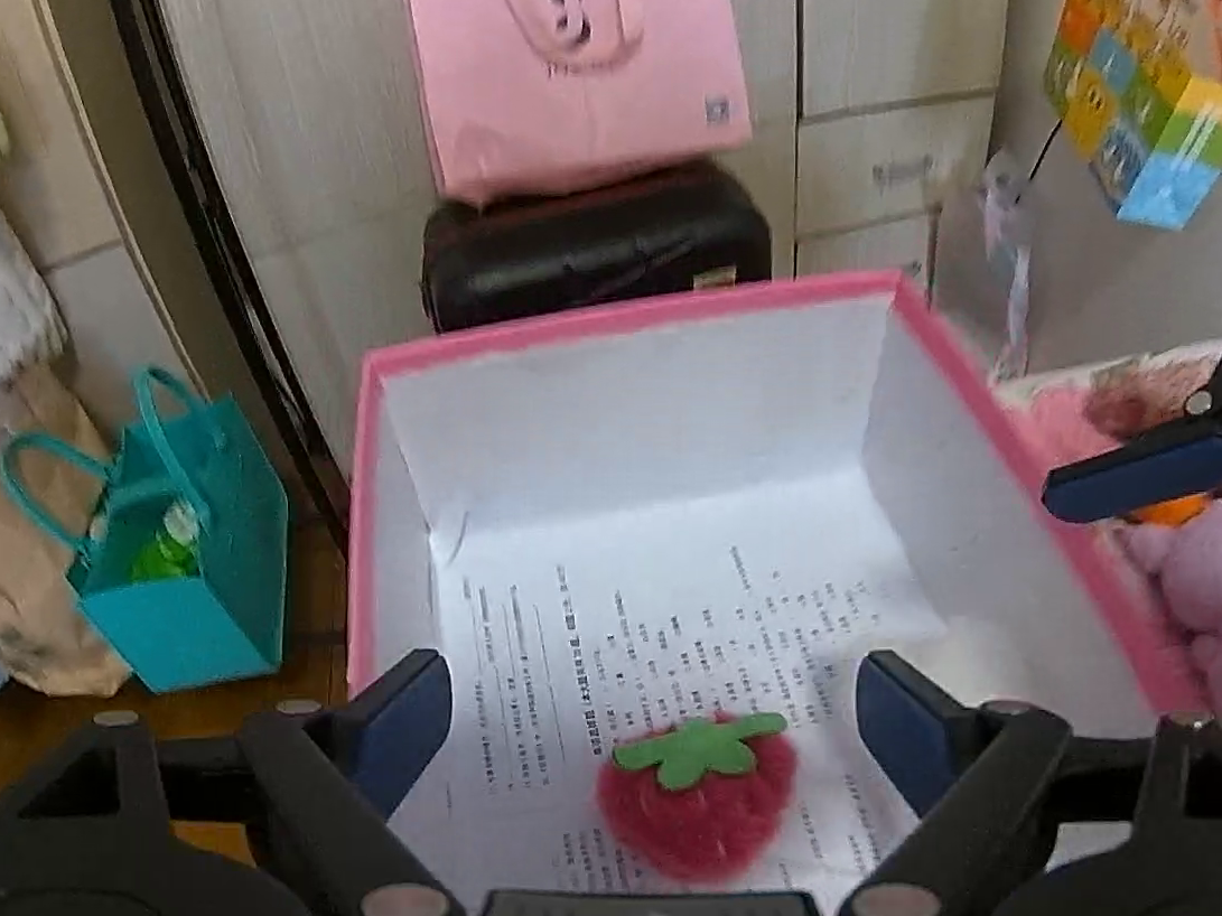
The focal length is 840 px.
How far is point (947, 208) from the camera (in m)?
1.17
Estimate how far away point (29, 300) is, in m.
0.83
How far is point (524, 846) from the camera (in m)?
0.26
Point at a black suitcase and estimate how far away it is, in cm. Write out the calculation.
Pixel: (688, 225)
Edge pixels: (422, 271), (760, 216)
Apparent size = sqrt((760 - 422)^2 + (271 - 216)^2) = 342 px
Real size ≈ 34.9 cm
Depth = focal length * real size / apparent size = 840 * 34.9 / 342 = 85.7 cm
